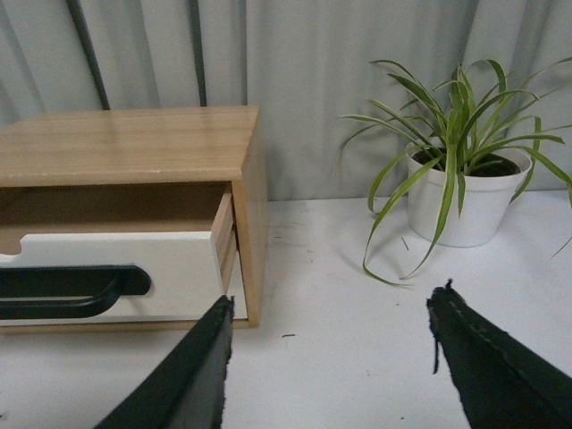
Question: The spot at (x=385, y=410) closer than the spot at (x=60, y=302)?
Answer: no

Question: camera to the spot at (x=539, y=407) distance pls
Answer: 2.5 in

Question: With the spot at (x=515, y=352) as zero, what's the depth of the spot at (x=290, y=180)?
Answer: 24.3 in

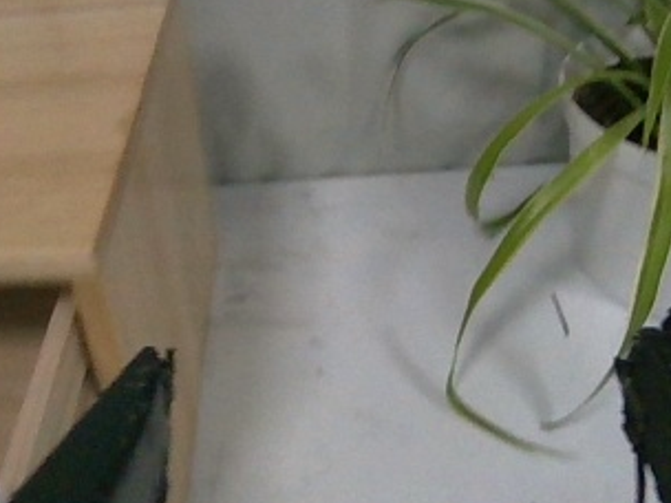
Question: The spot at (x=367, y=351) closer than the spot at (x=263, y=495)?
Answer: no

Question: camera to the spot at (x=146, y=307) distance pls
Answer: 15.1 in

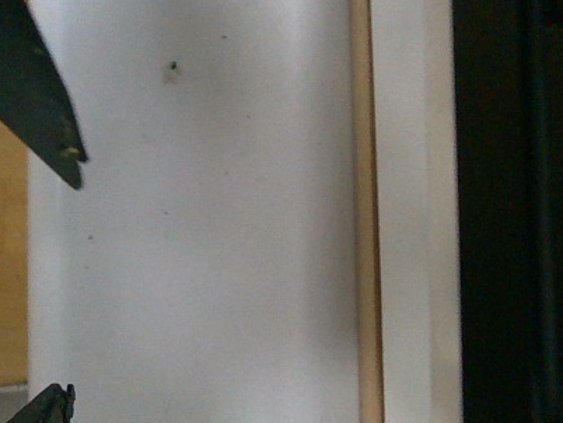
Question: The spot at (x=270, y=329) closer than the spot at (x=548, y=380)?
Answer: no

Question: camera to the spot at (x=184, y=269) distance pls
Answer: 9.3 in

